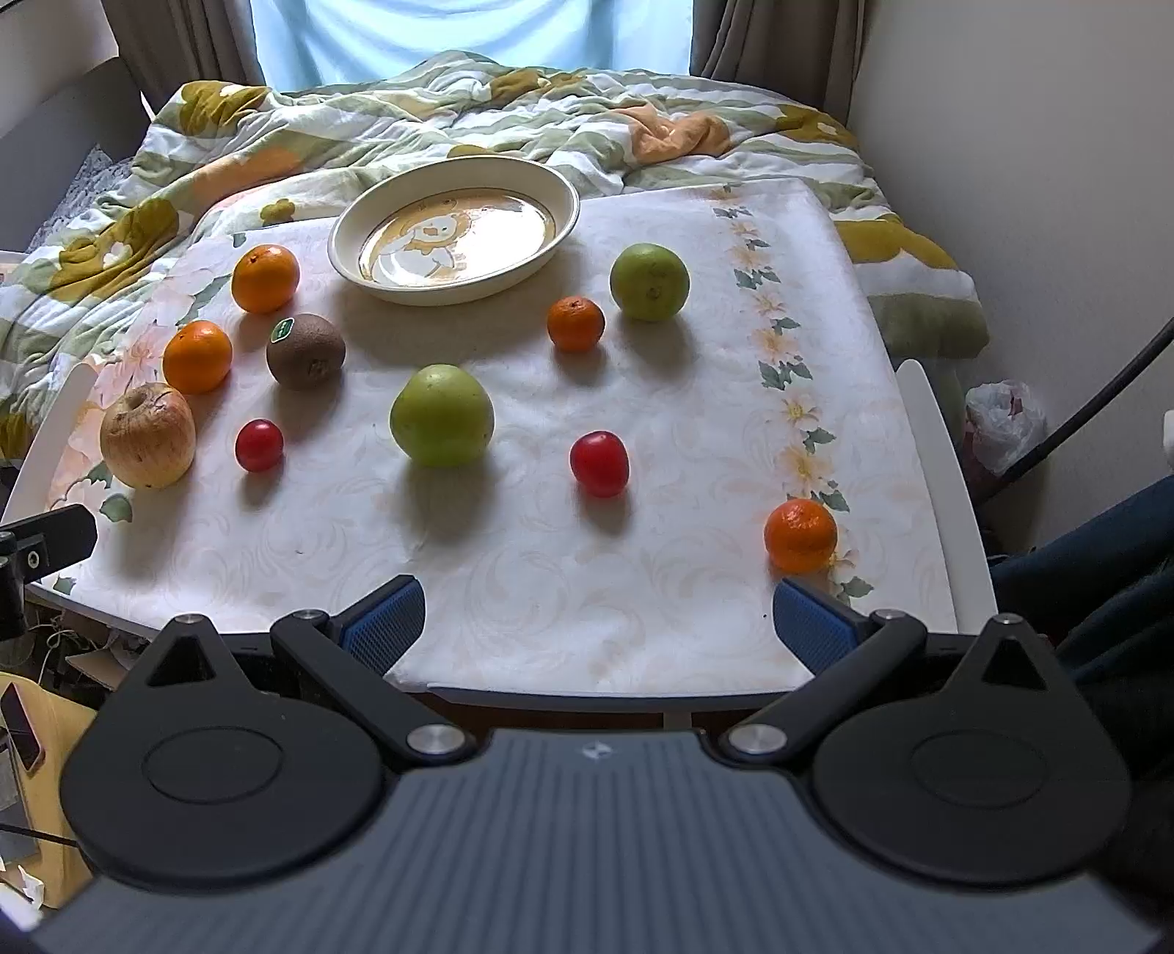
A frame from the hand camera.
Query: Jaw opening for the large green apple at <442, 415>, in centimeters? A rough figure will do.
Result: Approx. 5 cm
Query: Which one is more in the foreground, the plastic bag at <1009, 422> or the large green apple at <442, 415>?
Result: The large green apple
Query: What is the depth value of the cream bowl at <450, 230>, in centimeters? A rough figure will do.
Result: Approx. 42 cm
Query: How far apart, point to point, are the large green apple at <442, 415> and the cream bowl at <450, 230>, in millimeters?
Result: Approx. 227 mm
